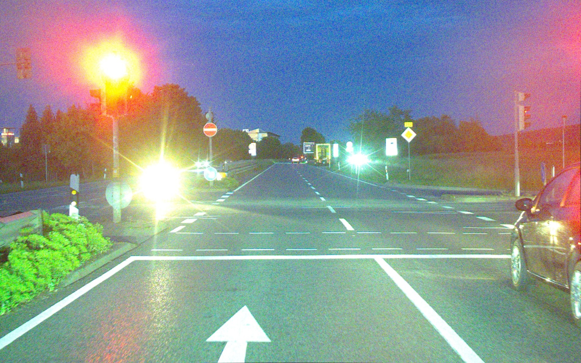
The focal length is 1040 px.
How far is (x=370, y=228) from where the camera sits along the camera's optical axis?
21.6 m

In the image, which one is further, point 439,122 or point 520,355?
point 439,122

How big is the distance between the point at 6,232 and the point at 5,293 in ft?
7.85

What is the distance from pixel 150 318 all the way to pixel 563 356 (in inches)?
148

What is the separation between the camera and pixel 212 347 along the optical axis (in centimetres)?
808

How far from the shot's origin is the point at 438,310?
10.1 metres

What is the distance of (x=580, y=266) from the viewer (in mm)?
9190

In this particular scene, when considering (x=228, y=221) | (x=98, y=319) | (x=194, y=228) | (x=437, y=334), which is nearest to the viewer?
(x=437, y=334)

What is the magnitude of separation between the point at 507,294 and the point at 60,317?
485 centimetres

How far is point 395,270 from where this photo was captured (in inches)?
532

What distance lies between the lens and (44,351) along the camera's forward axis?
7877mm

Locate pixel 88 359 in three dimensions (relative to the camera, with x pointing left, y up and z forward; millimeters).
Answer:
(1479, -1333, 7666)

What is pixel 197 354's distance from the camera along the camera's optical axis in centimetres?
781

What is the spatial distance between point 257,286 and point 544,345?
4432 mm

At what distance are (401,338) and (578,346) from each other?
141 cm

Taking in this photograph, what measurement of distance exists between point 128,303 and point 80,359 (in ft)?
9.21

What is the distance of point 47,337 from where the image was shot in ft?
28.1

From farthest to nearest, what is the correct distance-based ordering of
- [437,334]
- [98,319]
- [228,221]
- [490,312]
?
1. [228,221]
2. [490,312]
3. [98,319]
4. [437,334]

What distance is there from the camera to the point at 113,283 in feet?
39.9

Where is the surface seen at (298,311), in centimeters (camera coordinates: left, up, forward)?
(-10, -130, 1021)

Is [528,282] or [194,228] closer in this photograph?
[528,282]

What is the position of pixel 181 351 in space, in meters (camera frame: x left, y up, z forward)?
(0.83, -1.33, 8.02)

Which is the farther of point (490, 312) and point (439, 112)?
point (439, 112)
